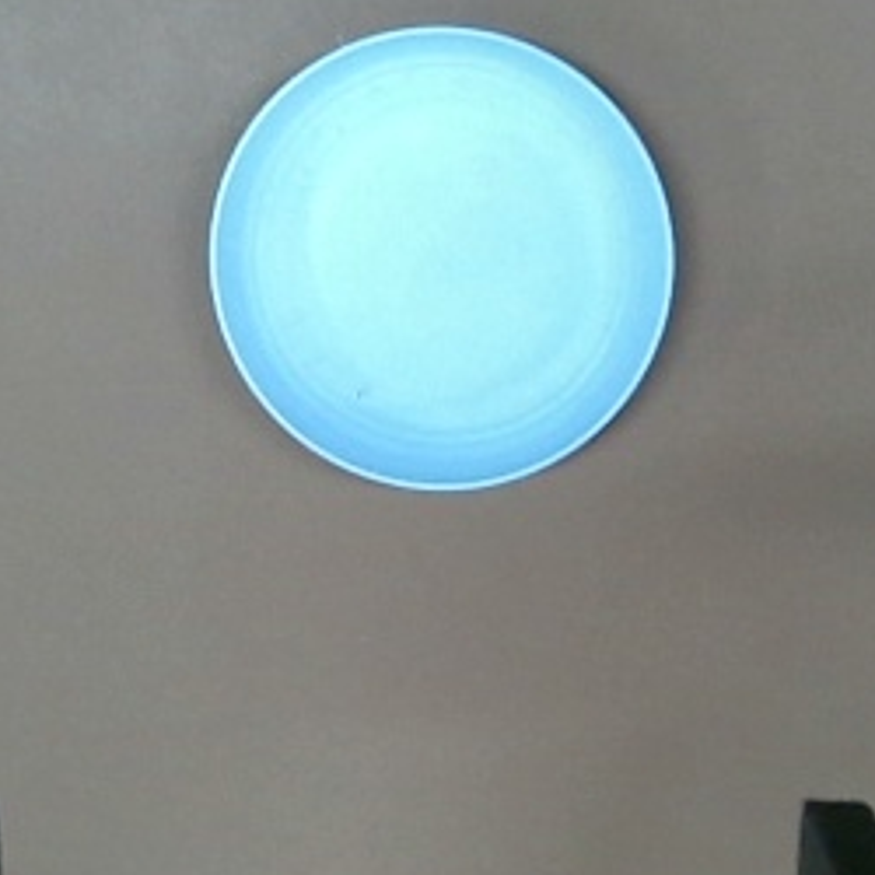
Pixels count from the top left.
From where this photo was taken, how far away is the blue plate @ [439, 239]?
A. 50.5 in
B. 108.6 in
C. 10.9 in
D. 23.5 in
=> D
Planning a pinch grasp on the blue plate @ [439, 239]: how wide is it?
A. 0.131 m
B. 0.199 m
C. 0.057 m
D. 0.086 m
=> B
